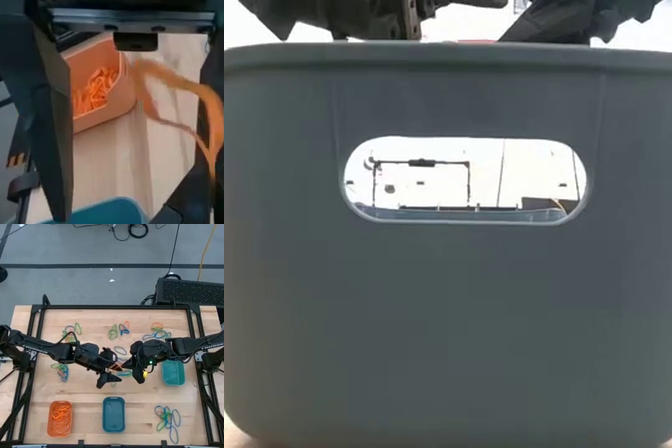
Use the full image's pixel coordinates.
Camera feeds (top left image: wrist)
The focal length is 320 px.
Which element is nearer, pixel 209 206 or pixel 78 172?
pixel 209 206

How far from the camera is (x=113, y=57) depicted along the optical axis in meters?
0.486

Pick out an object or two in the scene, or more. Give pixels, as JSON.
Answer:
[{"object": "orange rubber band", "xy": [185, 105]}]

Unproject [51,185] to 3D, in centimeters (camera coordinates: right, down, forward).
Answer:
(-2.2, 2.7, 12.6)

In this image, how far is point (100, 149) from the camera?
0.443m

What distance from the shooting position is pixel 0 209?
1821mm

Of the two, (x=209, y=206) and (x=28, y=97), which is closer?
(x=209, y=206)

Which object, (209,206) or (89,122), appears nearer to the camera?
(209,206)

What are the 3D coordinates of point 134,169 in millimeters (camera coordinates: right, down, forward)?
(29, 70, 391)

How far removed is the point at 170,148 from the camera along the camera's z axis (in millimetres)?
377

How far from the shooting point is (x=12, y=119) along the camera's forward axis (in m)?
2.275

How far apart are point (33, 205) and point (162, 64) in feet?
0.860

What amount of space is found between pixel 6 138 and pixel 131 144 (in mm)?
1890

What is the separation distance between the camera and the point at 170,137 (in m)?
0.386

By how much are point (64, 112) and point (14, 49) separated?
1.28 inches

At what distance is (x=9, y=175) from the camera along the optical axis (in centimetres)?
195.1

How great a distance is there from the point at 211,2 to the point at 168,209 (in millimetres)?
93

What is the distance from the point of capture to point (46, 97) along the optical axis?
126mm
